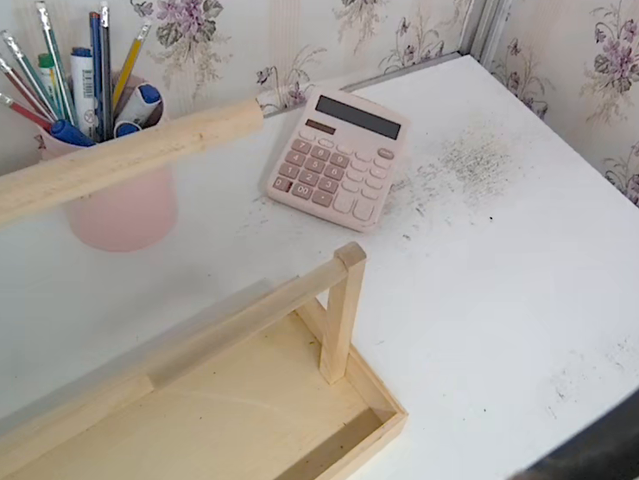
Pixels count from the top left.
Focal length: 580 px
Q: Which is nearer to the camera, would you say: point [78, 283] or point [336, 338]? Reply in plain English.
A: Closer: point [336, 338]
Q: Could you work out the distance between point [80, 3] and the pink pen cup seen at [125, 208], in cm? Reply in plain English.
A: The distance is about 16.9 cm.
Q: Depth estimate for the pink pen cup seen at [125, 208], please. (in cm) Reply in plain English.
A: Roughly 52.8 cm.
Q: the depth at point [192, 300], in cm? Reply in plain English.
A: About 53.8 cm.
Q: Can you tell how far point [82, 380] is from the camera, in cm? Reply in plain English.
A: Roughly 48.7 cm.
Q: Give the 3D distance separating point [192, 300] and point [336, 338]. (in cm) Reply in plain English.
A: It comes to 15.4 cm.
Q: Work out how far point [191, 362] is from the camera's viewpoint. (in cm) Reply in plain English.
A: The camera is 34.1 cm from point [191, 362].
